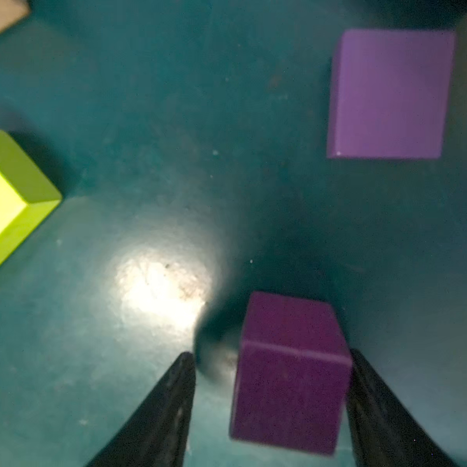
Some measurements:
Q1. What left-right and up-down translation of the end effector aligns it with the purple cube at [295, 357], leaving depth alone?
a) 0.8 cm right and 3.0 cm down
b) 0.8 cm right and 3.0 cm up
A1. b)

